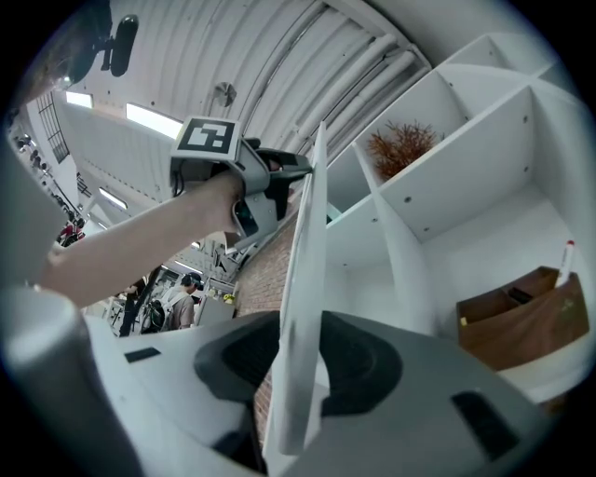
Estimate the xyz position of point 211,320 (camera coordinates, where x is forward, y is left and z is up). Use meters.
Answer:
(1.833, 1.351, -1.293)

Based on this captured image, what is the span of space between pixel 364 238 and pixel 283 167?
0.924 ft

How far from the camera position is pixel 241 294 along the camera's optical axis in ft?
7.704

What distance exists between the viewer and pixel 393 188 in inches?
8.66

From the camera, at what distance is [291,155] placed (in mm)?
181

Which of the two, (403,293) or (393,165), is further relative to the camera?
(393,165)

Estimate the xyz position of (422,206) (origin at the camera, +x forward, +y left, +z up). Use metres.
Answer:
(0.233, -0.260, 0.068)

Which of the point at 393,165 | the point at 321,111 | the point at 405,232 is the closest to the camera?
the point at 405,232

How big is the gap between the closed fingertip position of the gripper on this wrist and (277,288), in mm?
1139

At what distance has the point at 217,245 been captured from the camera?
3530 mm

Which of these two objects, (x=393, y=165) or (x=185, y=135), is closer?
(x=185, y=135)

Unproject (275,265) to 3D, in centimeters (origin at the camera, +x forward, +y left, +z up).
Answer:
(148.0, 24.0, -27.9)

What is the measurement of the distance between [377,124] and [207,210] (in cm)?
54.2

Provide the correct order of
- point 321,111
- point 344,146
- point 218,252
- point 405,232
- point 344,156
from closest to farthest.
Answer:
1. point 405,232
2. point 344,156
3. point 321,111
4. point 344,146
5. point 218,252

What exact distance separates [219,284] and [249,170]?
3041mm

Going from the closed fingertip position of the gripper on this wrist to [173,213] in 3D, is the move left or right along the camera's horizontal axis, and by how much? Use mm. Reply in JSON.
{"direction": "left", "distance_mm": 115}

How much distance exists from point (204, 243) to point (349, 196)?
12.285 feet

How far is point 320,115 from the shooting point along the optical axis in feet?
2.574

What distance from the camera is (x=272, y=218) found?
0.526 ft

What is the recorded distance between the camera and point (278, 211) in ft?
0.701

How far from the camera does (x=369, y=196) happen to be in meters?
0.258

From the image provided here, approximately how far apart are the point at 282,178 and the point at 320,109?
98.5cm

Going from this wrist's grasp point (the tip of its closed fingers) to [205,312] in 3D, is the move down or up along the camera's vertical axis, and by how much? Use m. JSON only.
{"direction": "down", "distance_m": 1.106}

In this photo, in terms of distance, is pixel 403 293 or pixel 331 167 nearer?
pixel 403 293

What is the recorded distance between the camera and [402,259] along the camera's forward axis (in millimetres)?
165

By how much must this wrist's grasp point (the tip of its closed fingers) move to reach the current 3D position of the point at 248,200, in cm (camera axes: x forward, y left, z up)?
(3.7, 4.6, 9.4)

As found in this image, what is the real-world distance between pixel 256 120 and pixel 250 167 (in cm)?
158.4
